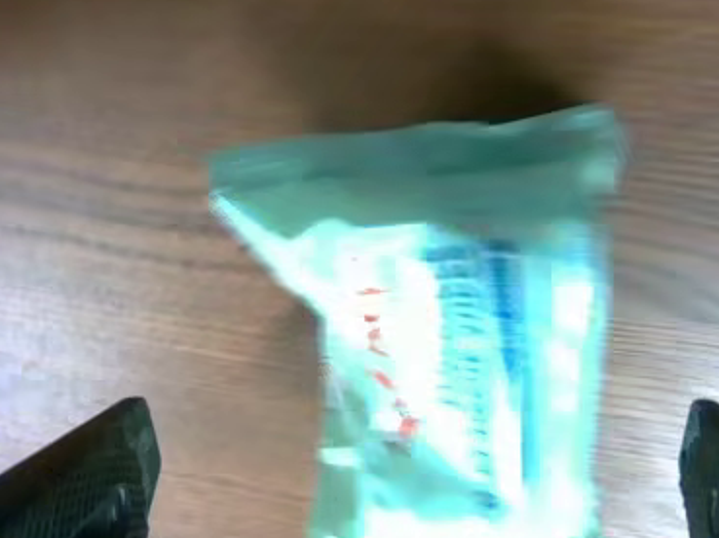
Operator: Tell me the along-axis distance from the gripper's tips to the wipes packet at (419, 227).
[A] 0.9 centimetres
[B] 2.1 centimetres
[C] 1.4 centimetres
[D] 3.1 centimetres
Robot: D
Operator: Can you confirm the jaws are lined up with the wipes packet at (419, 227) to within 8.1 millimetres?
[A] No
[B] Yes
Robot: A
